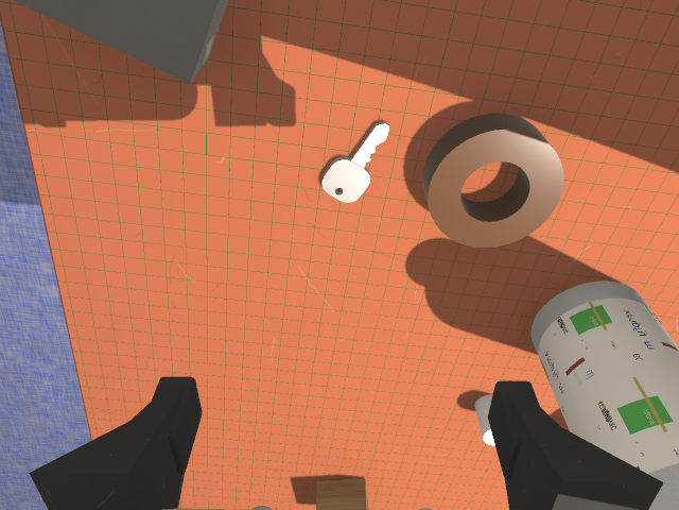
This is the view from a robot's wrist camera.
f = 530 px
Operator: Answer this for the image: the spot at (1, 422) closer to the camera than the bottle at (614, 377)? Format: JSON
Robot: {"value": false}
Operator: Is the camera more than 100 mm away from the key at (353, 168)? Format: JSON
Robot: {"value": true}
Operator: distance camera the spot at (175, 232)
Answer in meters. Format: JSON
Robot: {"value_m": 0.283}
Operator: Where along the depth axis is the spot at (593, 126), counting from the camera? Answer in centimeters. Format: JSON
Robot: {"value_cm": 24.9}
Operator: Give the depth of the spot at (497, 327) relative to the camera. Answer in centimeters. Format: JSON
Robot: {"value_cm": 32.4}
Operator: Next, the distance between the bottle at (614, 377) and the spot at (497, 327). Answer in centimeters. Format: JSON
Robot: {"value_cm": 8.1}
